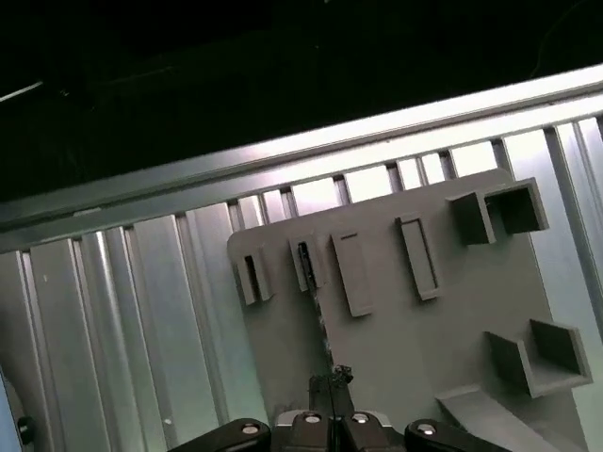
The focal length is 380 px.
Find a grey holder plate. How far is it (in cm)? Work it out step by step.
Pixel: (431, 313)
Edges: (259, 376), (548, 305)
Size in pixels = √((548 - 259)² + (376 - 305)²) = 298 px
Physical size ≈ 20.7 cm
Depth = focal length · physical size / size in pixels = 380 · 20.7 / 298 = 26.4 cm
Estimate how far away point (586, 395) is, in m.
0.26
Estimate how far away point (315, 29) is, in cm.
106.7
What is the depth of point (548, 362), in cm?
24.1
